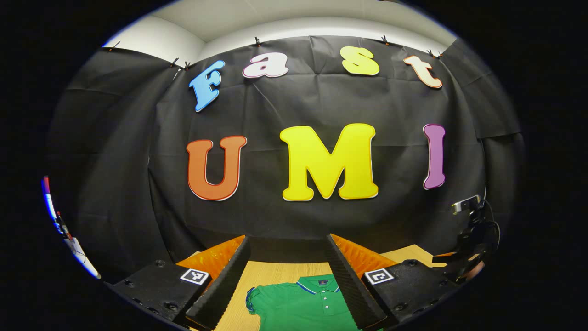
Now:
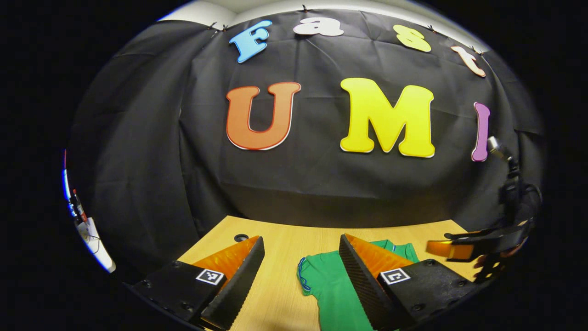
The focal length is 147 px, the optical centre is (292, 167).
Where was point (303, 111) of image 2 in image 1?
[250, 163]
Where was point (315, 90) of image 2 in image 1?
[259, 143]
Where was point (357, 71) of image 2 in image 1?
[295, 119]
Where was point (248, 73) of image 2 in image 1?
[204, 124]
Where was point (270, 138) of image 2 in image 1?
[223, 191]
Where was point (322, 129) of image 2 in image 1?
[264, 181]
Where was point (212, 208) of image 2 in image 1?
[183, 244]
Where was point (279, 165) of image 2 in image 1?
[231, 213]
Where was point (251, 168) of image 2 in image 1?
[210, 214]
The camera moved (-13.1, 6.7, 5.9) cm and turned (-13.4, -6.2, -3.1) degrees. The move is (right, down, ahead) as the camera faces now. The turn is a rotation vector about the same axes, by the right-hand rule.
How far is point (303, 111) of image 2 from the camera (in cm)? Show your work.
Match in image 1: (250, 163)
Lens distortion: too large to triangulate
Estimated depth: about 41.9 cm
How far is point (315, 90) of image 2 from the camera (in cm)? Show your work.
Match in image 1: (259, 143)
Lens distortion: too large to triangulate
Estimated depth: about 40.1 cm
